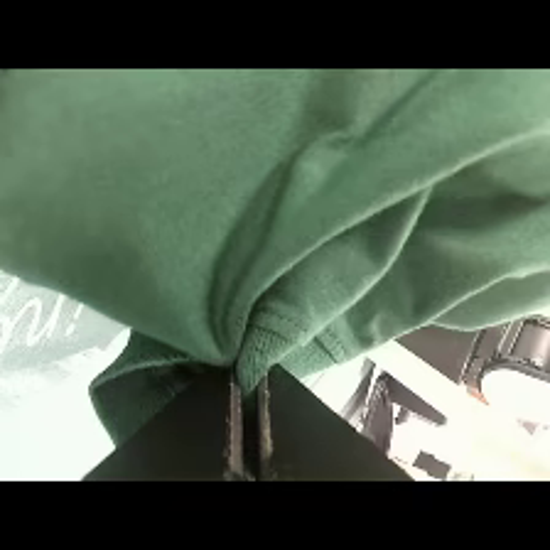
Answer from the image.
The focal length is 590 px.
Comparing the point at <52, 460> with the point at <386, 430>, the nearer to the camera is the point at <52, 460>.
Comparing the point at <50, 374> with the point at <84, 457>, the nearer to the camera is the point at <50, 374>.
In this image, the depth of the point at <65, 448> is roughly 0.21 meters.
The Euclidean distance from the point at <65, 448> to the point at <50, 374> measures 0.04 meters.
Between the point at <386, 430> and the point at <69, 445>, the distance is 0.44 meters.
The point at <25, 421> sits 0.18 meters from the camera.
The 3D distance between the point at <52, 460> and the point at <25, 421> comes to 0.03 meters.
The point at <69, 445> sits 0.21 meters from the camera.
